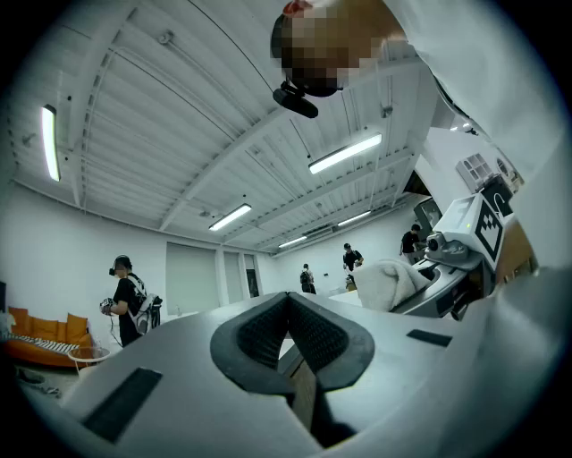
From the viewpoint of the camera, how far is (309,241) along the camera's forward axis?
16.958ft

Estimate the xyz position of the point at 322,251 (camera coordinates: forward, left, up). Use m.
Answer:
(5.253, -1.488, -0.922)

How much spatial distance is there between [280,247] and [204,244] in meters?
2.777

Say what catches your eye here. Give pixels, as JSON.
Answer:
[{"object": "cloth", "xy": [387, 278]}]

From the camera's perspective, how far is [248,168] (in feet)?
7.001

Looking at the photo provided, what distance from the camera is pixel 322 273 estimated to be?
5.022 m

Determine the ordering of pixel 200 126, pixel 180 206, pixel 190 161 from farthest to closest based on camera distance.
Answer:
1. pixel 180 206
2. pixel 190 161
3. pixel 200 126

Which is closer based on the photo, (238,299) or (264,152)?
(264,152)

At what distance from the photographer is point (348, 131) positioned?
1.807 metres

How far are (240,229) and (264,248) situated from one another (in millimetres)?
1634

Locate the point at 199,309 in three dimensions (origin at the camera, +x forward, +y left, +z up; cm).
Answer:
(310.4, 239.3, -228.7)

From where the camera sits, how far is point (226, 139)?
156.7cm

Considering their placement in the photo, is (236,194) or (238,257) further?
(238,257)

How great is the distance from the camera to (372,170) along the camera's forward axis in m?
2.515

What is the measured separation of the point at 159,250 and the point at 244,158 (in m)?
3.138

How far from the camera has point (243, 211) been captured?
8.648 ft

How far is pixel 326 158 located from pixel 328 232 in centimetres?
348.9

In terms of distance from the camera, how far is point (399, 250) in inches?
161.57
